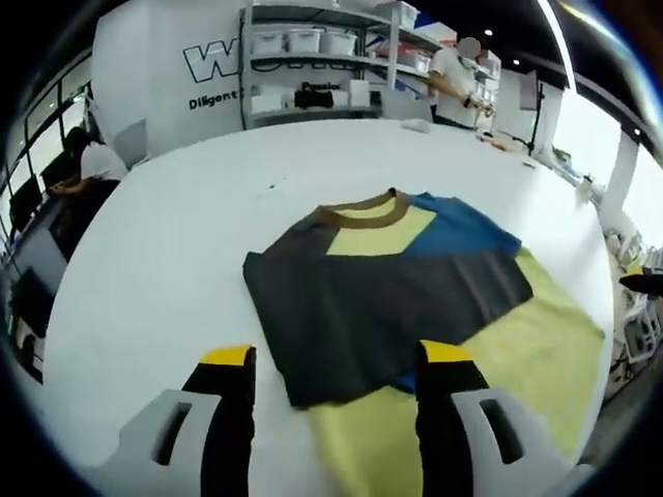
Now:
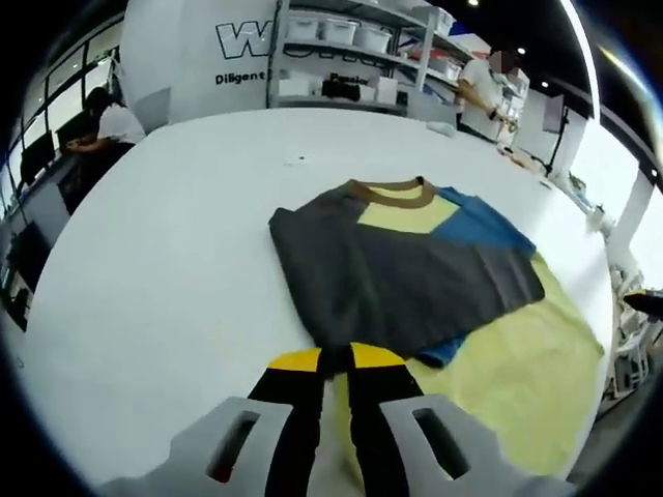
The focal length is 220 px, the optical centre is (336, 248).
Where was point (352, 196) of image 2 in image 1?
[321, 224]
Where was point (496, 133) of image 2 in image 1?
[473, 119]
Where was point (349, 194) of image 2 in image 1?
[318, 222]
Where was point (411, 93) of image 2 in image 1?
[384, 92]
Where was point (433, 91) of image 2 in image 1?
[406, 86]
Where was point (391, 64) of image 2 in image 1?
[360, 65]
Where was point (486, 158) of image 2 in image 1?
[464, 149]
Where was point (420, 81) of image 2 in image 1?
[391, 78]
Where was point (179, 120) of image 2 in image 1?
[157, 153]
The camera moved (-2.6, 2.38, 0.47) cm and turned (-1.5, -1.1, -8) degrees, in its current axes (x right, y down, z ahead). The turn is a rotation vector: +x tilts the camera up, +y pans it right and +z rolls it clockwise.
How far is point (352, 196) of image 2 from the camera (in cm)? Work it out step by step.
In image 1: (321, 224)
Lens distortion: small
Corrected for the turn = (321, 224) rotated by (1.5, 1.1, 8) degrees = (329, 217)
Parallax in x = 329 - 352 = -23 px
Pixels from centre = 329 - 336 = -7 px
Depth = (focal length × move right - pixels from centre × move ahead) / parallax = (220 × (-2.6) - (-7) × 0.47) / (-23) = (-572 - (-3.29)) / (-23) = -568.71 / (-23) = 24.7 cm
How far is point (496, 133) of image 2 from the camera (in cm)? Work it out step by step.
In image 1: (473, 119)
Lens distortion: too large to triangulate
Depth ≈ 113.2 cm
